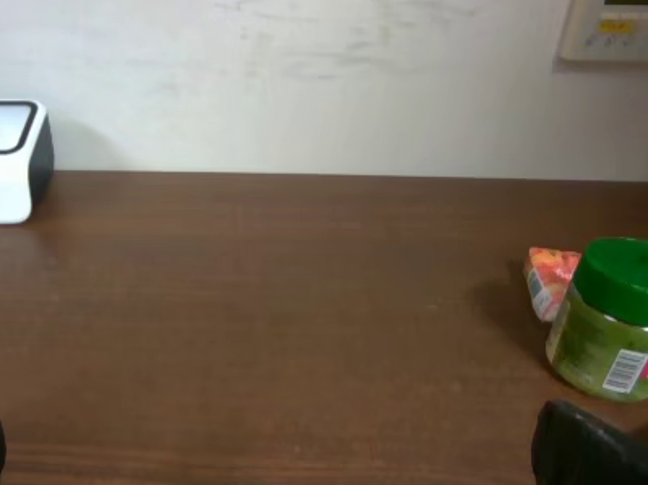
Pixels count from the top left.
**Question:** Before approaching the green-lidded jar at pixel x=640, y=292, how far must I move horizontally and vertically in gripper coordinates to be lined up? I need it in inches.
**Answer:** It's 8.1 in to the right and 3.0 in down.

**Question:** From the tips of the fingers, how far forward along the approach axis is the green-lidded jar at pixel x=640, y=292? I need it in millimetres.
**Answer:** 176 mm.

